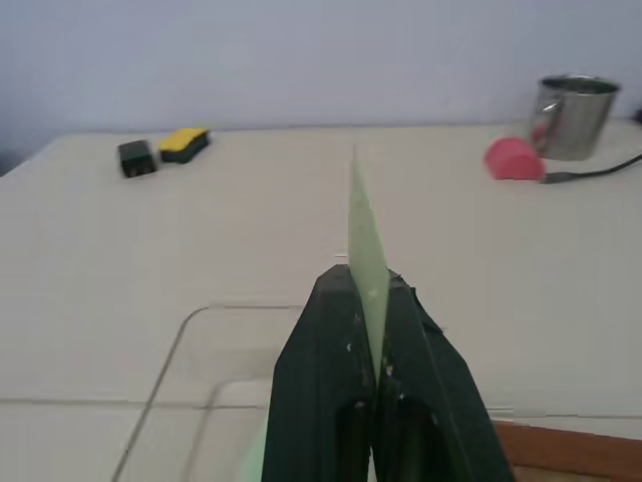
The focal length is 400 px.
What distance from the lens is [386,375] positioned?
6.0 centimetres

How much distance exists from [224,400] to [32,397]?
0.118 m

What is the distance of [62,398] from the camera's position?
23.3 centimetres

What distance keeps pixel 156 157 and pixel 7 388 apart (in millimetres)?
339

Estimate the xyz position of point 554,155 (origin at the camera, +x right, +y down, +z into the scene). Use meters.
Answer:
(0.271, -0.103, 0.456)

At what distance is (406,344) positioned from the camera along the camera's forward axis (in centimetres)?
6.3

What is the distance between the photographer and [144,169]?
1.563ft

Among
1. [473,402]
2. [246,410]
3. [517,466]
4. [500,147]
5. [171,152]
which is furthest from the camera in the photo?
[171,152]

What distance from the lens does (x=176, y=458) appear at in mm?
199

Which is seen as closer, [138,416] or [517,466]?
[517,466]

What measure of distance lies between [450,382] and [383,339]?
12mm

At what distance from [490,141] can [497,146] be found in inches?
2.75

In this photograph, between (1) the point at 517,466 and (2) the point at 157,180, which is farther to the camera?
(2) the point at 157,180

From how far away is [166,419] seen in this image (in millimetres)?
218

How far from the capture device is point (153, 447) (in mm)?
205

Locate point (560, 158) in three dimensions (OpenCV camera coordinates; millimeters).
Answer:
(277, -100, 456)

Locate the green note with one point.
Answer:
(365, 245)

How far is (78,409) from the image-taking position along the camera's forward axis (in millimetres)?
226
